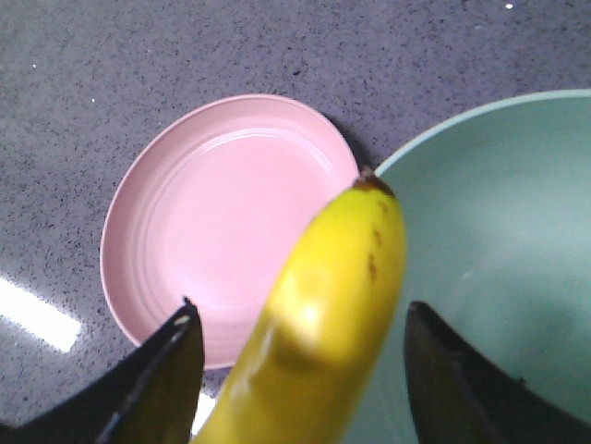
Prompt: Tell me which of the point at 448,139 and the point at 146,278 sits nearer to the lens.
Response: The point at 448,139.

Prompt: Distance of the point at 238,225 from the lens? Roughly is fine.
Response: 33 cm.

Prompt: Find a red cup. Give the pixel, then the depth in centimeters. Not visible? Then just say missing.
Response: missing

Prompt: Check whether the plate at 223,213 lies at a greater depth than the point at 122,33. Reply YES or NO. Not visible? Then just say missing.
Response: NO.

